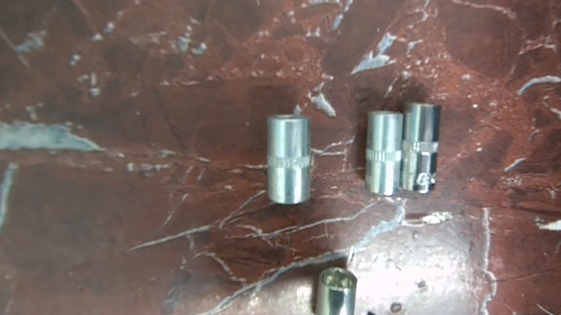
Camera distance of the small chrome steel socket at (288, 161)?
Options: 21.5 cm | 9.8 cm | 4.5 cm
9.8 cm
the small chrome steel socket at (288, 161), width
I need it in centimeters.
1.2 cm.
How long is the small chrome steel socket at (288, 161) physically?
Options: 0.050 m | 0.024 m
0.024 m
